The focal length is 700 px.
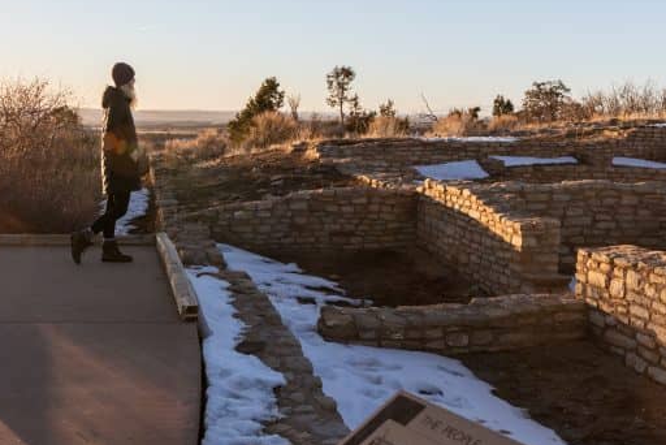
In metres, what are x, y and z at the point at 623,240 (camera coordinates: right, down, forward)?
(4.78, 0.27, 12.27)

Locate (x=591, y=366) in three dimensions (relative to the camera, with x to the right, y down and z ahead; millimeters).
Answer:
(2538, 1418, 7384)

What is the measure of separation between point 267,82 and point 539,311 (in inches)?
982

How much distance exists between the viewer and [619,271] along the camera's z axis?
740 centimetres

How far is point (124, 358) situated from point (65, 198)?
22.9ft

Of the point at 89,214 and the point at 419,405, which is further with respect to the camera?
the point at 89,214

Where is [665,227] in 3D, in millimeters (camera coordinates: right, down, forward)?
(5442, 47, 12270)

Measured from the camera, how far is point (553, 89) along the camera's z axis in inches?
1398

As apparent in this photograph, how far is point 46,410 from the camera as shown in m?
3.94

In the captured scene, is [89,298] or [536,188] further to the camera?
[536,188]

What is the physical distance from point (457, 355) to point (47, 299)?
414 centimetres

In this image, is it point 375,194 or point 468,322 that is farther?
point 375,194

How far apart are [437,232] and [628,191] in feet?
10.3

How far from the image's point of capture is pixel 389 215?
13343 mm

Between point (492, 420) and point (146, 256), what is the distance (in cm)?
411

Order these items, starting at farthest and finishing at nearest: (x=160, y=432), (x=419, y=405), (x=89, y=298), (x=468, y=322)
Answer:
(x=468, y=322) → (x=89, y=298) → (x=160, y=432) → (x=419, y=405)

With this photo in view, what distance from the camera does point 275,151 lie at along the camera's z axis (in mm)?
21838

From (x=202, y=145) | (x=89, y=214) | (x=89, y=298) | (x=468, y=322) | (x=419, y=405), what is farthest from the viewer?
(x=202, y=145)

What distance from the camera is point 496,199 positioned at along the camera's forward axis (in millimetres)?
11586

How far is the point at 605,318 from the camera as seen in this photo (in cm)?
769

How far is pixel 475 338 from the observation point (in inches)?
299

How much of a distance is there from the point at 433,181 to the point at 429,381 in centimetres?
675

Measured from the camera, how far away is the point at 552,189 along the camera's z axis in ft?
39.4
